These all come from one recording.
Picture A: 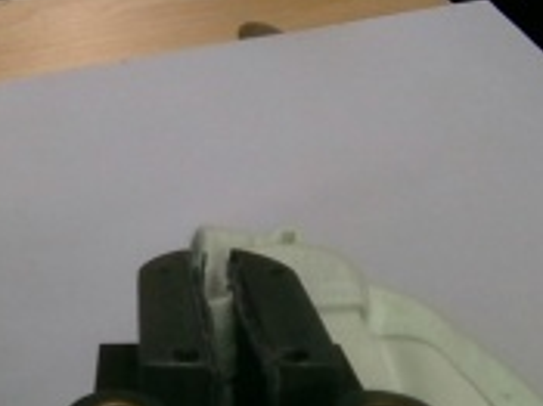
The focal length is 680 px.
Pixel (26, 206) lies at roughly 32 cm from the camera.
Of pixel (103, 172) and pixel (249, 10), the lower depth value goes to pixel (103, 172).
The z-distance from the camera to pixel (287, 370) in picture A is 8 cm.
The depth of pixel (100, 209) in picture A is 34 cm.
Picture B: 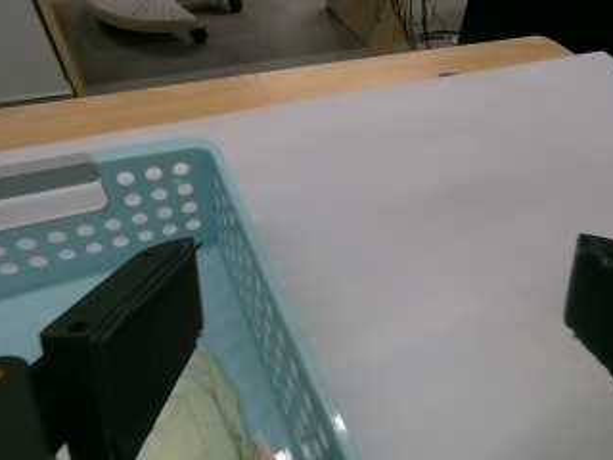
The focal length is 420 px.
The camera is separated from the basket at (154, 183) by 25 cm.
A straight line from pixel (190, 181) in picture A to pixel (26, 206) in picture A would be 10 cm long.
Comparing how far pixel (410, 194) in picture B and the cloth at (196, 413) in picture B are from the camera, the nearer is the cloth at (196, 413) in picture B.
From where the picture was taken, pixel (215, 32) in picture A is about 52 cm away.
